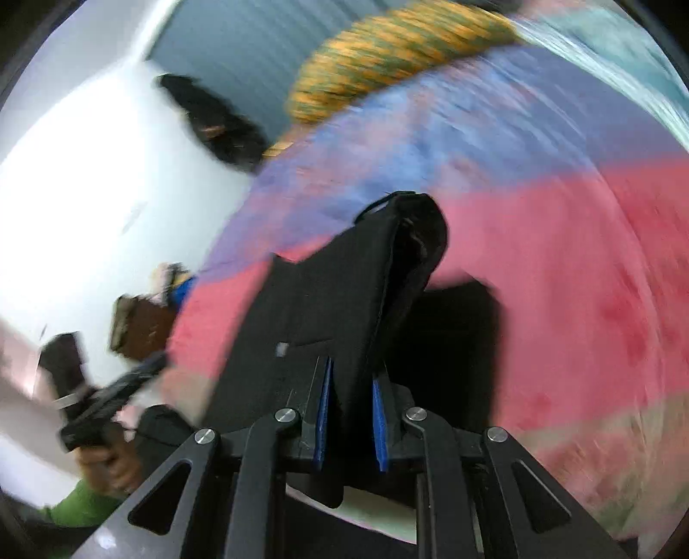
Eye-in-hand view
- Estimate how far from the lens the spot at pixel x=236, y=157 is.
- roughly 2205 mm
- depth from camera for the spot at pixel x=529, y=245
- roughly 203 mm
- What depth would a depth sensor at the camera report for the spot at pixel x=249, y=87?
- roughly 1845 mm
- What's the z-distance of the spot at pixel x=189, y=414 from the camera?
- roughly 441 mm
